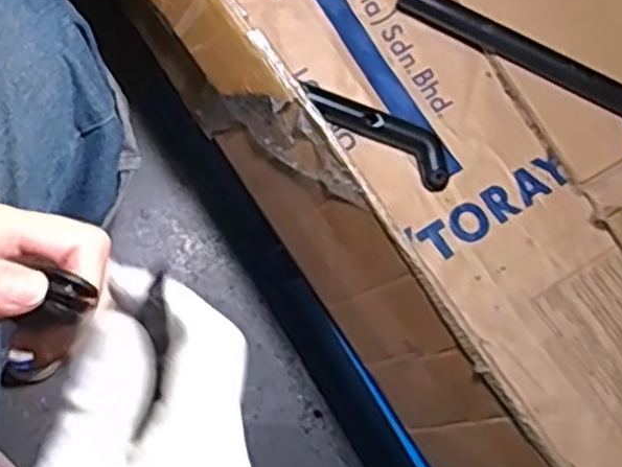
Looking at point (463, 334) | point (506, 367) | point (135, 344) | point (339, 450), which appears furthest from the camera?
point (339, 450)

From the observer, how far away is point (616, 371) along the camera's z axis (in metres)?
0.696

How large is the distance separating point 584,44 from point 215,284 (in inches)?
17.19

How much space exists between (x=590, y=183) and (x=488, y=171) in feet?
0.271

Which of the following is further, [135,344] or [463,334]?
[463,334]

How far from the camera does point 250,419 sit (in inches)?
33.93

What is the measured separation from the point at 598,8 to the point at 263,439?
1.767ft

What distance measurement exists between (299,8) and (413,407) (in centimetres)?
34.3

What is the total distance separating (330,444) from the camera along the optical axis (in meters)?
0.874

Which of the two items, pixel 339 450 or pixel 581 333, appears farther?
pixel 339 450

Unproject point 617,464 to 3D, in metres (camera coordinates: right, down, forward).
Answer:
(0.226, 0.172, 0.686)

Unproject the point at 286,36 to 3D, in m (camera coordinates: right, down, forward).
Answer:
(-0.022, -0.176, 0.676)

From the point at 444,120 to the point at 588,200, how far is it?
0.433ft

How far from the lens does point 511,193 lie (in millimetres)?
703

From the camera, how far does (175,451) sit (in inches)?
9.45

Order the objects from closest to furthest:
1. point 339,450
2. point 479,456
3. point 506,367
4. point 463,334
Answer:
point 463,334, point 479,456, point 506,367, point 339,450

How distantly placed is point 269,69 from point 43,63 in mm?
165

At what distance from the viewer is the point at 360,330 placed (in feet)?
2.075

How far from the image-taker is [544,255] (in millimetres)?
700

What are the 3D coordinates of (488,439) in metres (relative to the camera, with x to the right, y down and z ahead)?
(0.114, 0.137, 0.588)

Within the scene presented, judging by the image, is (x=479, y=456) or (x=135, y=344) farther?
(x=479, y=456)

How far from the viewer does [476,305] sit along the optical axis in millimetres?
674

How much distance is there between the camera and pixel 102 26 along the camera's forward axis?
3.062 ft
